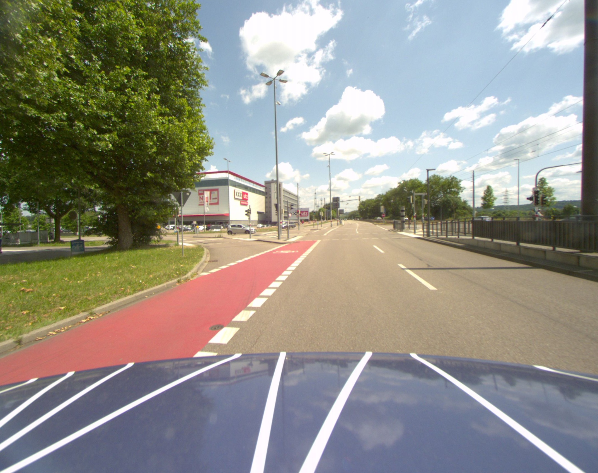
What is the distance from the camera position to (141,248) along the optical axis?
49.2 feet

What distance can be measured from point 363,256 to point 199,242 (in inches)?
760

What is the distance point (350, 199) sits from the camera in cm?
5491

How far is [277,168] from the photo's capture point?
21.7 metres

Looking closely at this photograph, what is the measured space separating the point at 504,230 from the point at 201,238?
2922 centimetres

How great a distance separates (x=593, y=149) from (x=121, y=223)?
19433 millimetres

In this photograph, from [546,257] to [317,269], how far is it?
6359mm

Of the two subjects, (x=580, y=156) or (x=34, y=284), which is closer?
(x=34, y=284)

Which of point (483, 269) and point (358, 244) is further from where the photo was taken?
point (358, 244)

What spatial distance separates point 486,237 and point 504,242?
3.62 ft

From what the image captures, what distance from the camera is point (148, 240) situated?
15.3 metres

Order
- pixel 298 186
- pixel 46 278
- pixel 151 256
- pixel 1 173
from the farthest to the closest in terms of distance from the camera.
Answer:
pixel 298 186, pixel 1 173, pixel 151 256, pixel 46 278

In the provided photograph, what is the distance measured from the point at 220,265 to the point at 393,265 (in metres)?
6.56

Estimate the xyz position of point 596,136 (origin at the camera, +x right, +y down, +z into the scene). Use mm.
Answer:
(7317, -2475, 6669)

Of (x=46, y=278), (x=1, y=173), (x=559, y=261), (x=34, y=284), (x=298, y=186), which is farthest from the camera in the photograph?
(x=298, y=186)

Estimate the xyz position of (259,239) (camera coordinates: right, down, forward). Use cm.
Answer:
(-410, 24, 2569)

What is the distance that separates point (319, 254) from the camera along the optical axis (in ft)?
40.1

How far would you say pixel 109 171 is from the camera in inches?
658

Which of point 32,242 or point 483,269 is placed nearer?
point 483,269

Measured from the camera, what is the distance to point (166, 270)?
27.7 ft

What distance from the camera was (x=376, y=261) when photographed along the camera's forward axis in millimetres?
10005

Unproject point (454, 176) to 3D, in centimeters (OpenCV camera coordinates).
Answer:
(4597, -1812, 7843)

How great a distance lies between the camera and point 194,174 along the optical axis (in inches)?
632
